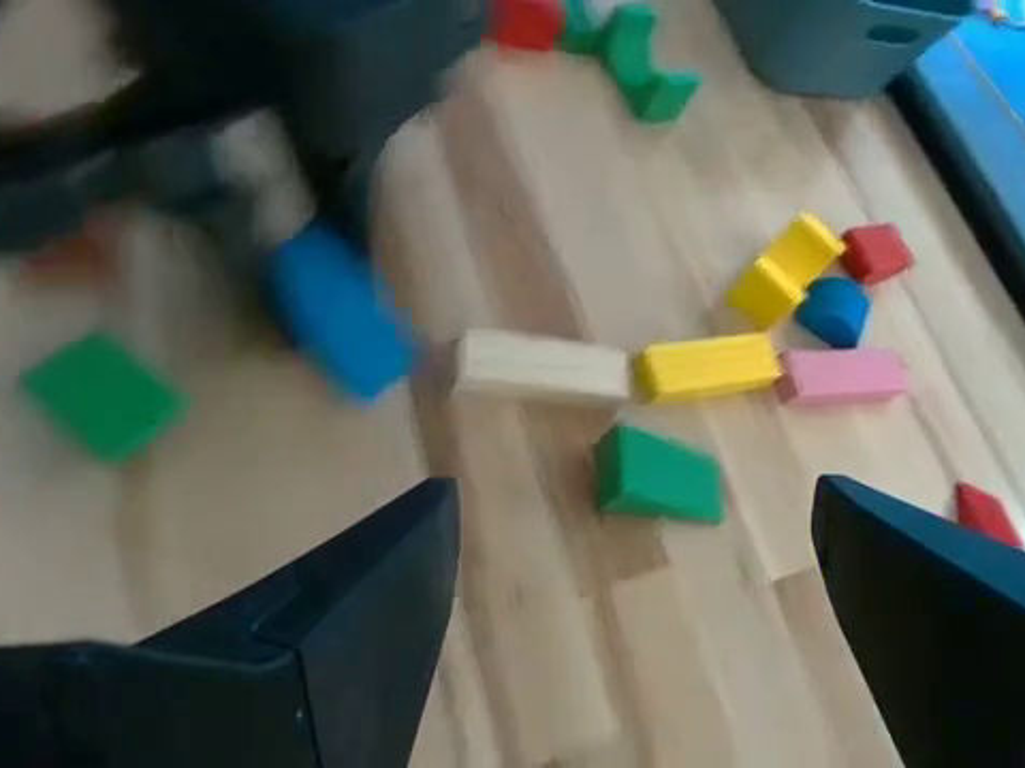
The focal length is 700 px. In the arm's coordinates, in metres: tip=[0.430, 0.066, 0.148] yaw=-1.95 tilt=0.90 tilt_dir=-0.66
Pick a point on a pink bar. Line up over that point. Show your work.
Pink bar: pixel (833, 376)
Where the gripper would land: (457, 643)
Gap right in the picture ≈ 0.174 m
Gap up in the picture ≈ 0.134 m
Picture right, in the arm's axes = (cos(yaw), sin(yaw)) = (cos(-1.95), sin(-1.95)) = (-0.370, -0.929)
Picture up, in the arm's axes = (-sin(yaw), cos(yaw)) = (0.929, -0.370)
Move = gap right × picture right + gap up × picture up = 0.174 × (-0.370, -0.929) + 0.134 × (0.929, -0.370) = (0.060, -0.211) m
New position = tip + move = (0.430, 0.066) + (0.060, -0.211) = (0.490, -0.145) m
Length of the move = √(0.060² + (-0.211)²) = 0.219 m
Lined up before the move (within 0.02 m)? 0.219 ≥ 0.02, so no
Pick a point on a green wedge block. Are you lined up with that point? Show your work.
Green wedge block: pixel (658, 478)
Where the gripper would land: (457, 643)
Gap right in the picture ≈ 0.071 m
Gap up in the picture ≈ 0.064 m
Picture right, in the arm's axes = (cos(yaw), sin(yaw)) = (cos(-1.95), sin(-1.95)) = (-0.370, -0.929)
Picture up, in the arm's axes = (-sin(yaw), cos(yaw)) = (0.929, -0.370)
Move = gap right × picture right + gap up × picture up = 0.071 × (-0.370, -0.929) + 0.064 × (0.929, -0.370) = (0.033, -0.090) m
New position = tip + move = (0.430, 0.066) + (0.033, -0.090) = (0.463, -0.024) m
Length of the move = √(0.033² + (-0.090)²) = 0.096 m
Lined up (within 0.02 m)? 0.096 ≥ 0.02, so no
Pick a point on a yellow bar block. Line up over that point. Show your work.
Yellow bar block: pixel (806, 248)
Where the gripper would land: (457, 643)
Gap right in the picture ≈ 0.165 m
Gap up in the picture ≈ 0.206 m
Picture right, in the arm's axes = (cos(yaw), sin(yaw)) = (cos(-1.95), sin(-1.95)) = (-0.370, -0.929)
Picture up, in the arm's axes = (-sin(yaw), cos(yaw)) = (0.929, -0.370)
Move = gap right × picture right + gap up × picture up = 0.165 × (-0.370, -0.929) + 0.206 × (0.929, -0.370) = (0.130, -0.230) m
New position = tip + move = (0.430, 0.066) + (0.130, -0.230) = (0.560, -0.164) m
Length of the move = √(0.130² + (-0.230)²) = 0.264 m
Lined up before the move (within 0.02 m)? 0.264 ≥ 0.02, so no
